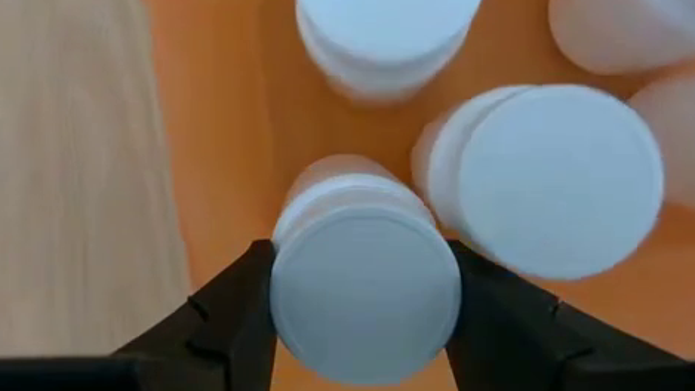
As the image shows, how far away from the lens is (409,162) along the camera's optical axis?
0.158 meters

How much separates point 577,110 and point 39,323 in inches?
7.49

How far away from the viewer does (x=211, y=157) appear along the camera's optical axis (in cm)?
16.7

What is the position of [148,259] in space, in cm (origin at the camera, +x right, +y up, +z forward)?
(-7.4, -2.4, 17.2)

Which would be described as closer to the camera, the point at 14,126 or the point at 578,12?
the point at 578,12

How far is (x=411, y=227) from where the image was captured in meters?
0.083

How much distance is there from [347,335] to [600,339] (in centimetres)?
3.9

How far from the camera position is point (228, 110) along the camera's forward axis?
0.165m

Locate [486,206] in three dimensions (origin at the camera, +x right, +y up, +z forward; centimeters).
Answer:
(2.5, -0.2, 8.9)

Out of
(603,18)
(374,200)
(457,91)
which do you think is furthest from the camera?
(457,91)

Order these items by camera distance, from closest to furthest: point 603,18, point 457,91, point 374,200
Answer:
1. point 374,200
2. point 603,18
3. point 457,91

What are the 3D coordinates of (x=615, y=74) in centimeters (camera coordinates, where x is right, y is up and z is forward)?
(7.9, 3.6, 14.8)

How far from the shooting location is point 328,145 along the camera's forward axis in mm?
164

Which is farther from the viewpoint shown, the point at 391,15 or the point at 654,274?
the point at 654,274

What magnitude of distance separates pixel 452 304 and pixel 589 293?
9.8cm

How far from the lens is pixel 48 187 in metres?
0.169

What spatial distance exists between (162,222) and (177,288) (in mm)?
25

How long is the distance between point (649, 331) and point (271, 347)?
0.456ft

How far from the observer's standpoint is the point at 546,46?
15.8 cm

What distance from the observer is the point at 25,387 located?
0.110ft

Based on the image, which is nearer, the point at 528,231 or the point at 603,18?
the point at 528,231

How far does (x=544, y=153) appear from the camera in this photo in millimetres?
88
